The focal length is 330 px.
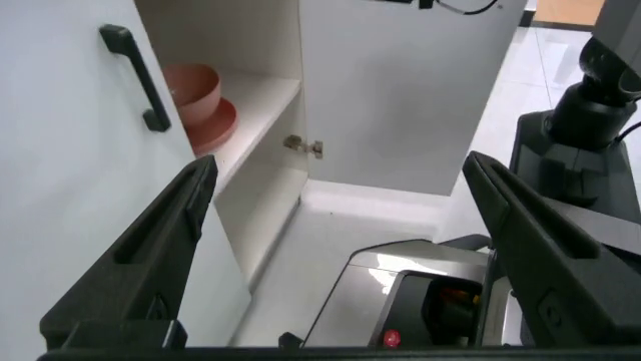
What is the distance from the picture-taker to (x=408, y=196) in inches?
40.41

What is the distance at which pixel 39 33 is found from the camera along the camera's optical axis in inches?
8.39

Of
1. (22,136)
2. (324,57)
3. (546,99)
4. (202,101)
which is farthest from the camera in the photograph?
(546,99)

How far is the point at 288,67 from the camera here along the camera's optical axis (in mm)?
706

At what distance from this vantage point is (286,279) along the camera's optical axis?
0.831 metres

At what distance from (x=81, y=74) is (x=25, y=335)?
0.668 ft

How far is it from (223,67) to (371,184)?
0.474m

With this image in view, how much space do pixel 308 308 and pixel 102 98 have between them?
2.127 feet

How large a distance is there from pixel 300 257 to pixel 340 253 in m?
0.106

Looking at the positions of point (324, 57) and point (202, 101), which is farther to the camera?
point (324, 57)

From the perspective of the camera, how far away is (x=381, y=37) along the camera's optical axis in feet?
2.070

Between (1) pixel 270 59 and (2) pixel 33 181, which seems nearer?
(2) pixel 33 181

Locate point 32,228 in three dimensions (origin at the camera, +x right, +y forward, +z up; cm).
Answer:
(-20.9, 23.5, -3.0)

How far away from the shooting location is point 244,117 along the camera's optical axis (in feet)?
2.053

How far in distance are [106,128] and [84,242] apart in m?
0.098

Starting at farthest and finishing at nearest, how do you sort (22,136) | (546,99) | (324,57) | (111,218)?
(546,99) > (324,57) > (111,218) > (22,136)

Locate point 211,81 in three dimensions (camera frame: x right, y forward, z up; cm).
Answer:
(-20.0, 60.0, 19.2)

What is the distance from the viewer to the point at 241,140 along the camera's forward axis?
1.906ft

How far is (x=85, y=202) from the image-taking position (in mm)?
270

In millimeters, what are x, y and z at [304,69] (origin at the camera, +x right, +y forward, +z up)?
(-33, 702, 250)

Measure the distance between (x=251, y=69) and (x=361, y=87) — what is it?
0.249 m

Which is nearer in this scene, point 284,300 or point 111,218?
point 111,218

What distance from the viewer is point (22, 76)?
0.209 m
